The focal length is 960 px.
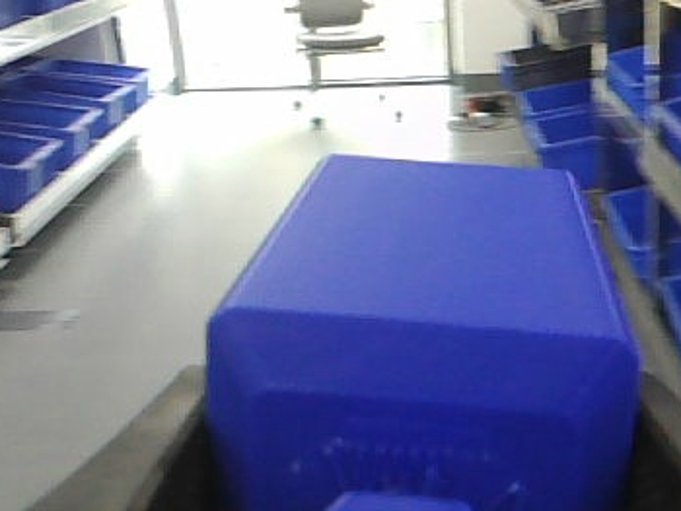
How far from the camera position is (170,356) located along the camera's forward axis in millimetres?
2548

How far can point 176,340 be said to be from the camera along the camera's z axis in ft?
8.635

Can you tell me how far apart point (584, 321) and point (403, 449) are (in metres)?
0.023

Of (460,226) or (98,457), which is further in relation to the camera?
(460,226)

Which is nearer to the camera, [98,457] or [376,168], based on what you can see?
[98,457]

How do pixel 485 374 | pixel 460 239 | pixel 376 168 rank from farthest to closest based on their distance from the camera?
pixel 376 168 → pixel 460 239 → pixel 485 374

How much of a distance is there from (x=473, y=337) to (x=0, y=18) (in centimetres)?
313.7

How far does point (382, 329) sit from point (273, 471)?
1.8 centimetres

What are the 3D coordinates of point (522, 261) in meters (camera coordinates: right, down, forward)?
(0.022, 0.001, 0.113)

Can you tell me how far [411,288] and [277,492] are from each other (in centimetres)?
2.5

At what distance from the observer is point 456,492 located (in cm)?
9.8

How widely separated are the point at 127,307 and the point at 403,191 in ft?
9.229

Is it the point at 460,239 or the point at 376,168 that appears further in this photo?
the point at 376,168

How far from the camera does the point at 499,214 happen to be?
12.7 cm

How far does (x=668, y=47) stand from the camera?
1969 mm

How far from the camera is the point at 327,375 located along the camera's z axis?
9.9cm

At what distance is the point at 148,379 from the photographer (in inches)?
95.58

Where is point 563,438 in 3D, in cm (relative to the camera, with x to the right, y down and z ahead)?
(2.2, 1.8, 9.7)

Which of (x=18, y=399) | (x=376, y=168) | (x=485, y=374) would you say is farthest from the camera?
(x=18, y=399)

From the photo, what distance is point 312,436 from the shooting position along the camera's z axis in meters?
0.099

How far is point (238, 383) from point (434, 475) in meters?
0.022

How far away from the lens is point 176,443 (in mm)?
108

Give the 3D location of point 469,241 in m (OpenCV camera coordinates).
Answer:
(0.016, -0.002, 0.118)
